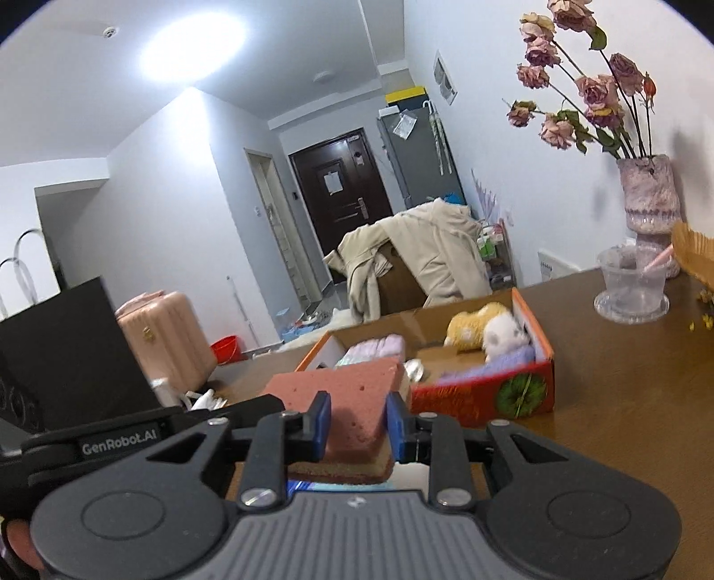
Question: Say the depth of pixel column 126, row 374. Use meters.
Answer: 0.45 m

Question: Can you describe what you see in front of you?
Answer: My gripper is holding a reddish-brown block above a brown tabletop, with an open box of soft-looking items just behind it. To the right are a vase of dusty-pink flowers and a clear plastic cup. Further back, a beige garment is draped over a chair in a white-walled room with a dark door.

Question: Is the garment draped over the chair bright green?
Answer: No, the garment draped over the chair is beige.

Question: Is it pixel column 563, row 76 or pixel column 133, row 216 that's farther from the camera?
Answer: Pixel column 133, row 216

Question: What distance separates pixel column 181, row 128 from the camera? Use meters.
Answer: 2.38 m

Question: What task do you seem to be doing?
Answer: Moving a reddish-brown block with the gripper

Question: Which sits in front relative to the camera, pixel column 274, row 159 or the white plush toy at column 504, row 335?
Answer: The white plush toy at column 504, row 335

